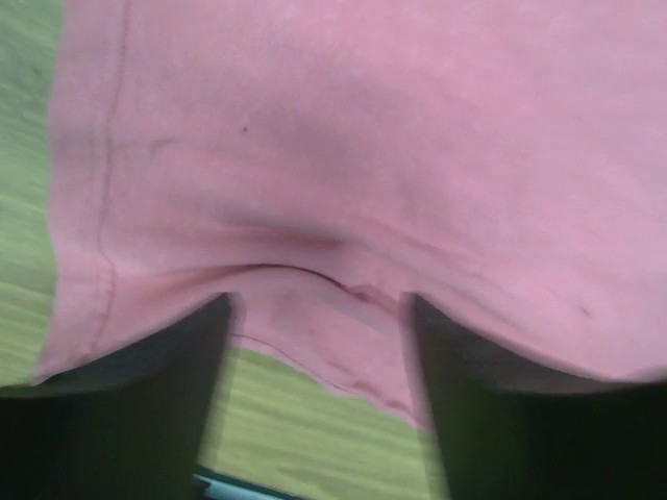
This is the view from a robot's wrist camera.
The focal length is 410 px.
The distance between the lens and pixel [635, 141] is 178 millimetres.
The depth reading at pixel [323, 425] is 232 millimetres.
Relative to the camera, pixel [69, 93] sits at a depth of 158 millimetres.
